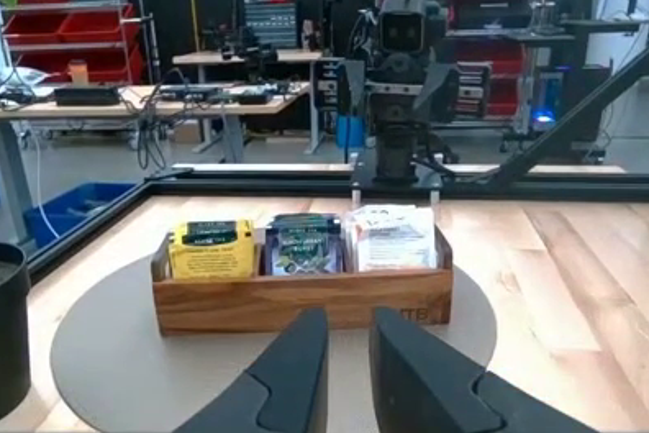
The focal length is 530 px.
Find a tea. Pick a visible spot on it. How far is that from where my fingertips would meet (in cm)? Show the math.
Where the fingertips would meet: pixel (350, 334), depth ~ 11.0 cm
Tea: pixel (210, 248), depth ~ 42.4 cm
Ahead = object depth - fingertip depth = 42.4 - 11.0 = 31.4 cm
Right of the fingertips ~ -8.2 cm
Down from the fingertips ~ -1.3 cm
Total distance = sqrt(ahead**2 + right**2 + down**2) = sqrt(31.4**2 + (-8.2)**2 + (-1.3)**2) = 32.5 cm
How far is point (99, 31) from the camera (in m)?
4.261
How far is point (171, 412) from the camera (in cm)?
35.1
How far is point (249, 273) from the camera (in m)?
0.437
